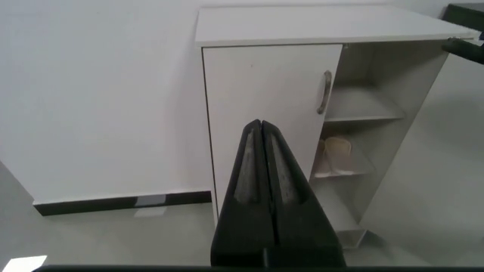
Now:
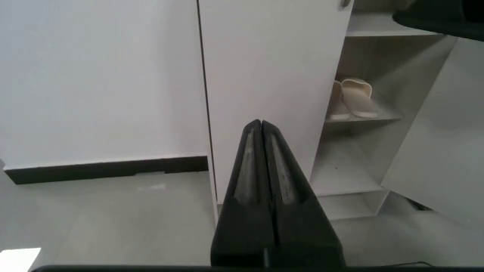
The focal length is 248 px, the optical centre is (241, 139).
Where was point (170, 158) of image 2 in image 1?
[178, 192]
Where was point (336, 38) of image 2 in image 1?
[315, 128]
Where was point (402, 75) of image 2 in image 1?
[376, 138]
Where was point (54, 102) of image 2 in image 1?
[78, 152]
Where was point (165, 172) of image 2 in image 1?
[173, 204]
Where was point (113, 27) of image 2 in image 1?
[131, 97]
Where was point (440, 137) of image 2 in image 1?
[404, 194]
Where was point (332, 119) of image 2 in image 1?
[316, 176]
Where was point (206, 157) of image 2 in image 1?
[209, 191]
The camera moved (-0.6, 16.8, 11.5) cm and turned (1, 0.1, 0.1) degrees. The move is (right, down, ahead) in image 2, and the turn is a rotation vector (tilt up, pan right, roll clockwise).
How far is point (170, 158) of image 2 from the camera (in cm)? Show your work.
Same point in image 1: (178, 192)
Lens distortion: small
Corrected for the turn = (178, 192) rotated by (-1, -0.1, -0.1) degrees = (177, 197)
Parallax in y = 197 - 158 = 39 px
Pixels from centre = 197 - 139 = 58 px
Depth = (focal length · move down - pixels from centre · move ahead) / parallax = (248 · 16.8 - 58 · 11.5) / 39 = (4166.4 - 667) / 39 = 3499.4 / 39 = 89.7 cm
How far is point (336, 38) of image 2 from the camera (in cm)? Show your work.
Same point in image 1: (315, 128)
Lens distortion: small
Corrected for the turn = (315, 128) rotated by (-1, -0.1, -0.1) degrees = (314, 132)
Parallax in y = 132 - 38 = 94 px
Pixels from centre = 132 - 139 = -7 px
Depth = (focal length · move down - pixels from centre · move ahead) / parallax = (248 · 16.8 - (-7) · 11.5) / 94 = (4166.4 - (-80.5)) / 94 = 4246.9 / 94 = 45.2 cm
